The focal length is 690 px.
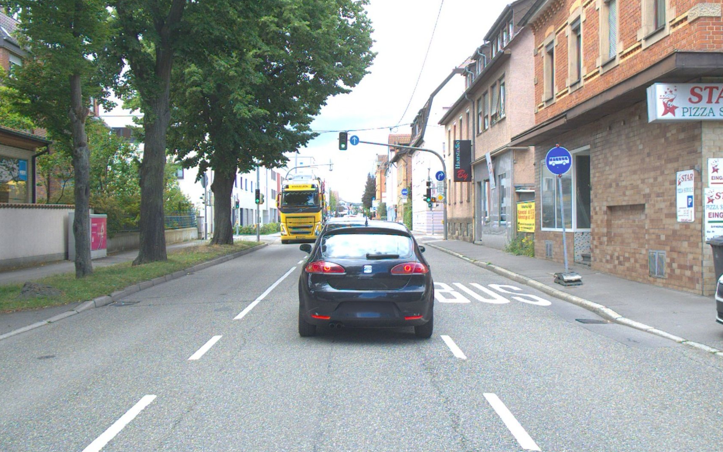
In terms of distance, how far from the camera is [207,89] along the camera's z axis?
2579 cm

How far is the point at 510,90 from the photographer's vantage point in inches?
1052

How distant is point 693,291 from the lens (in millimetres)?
12478

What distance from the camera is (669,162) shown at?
13405mm

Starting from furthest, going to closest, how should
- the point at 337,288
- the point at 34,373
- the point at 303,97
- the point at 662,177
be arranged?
the point at 303,97, the point at 662,177, the point at 337,288, the point at 34,373

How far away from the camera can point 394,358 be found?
7.64 meters

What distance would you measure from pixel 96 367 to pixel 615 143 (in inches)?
507

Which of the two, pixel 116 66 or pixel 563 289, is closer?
pixel 563 289

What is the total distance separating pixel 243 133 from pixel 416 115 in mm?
34983

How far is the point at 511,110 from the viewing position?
26703 millimetres

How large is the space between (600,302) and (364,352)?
18.9ft

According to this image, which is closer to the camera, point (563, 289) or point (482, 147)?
point (563, 289)

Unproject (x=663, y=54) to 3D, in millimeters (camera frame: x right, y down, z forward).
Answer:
(6033, -3260, 13606)

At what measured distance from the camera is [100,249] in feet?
82.6

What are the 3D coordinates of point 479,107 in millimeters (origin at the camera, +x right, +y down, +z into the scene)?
(5765, -5572, 33604)

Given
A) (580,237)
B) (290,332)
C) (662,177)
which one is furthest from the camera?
(580,237)

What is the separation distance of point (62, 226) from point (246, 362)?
18.4m

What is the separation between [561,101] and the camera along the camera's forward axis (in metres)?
20.2

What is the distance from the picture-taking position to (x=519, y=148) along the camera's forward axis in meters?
26.4

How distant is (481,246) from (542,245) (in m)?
9.13

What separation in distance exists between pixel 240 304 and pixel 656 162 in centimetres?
875

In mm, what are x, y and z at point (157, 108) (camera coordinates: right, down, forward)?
(-6099, -3355, 20619)

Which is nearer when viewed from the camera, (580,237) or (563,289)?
(563,289)
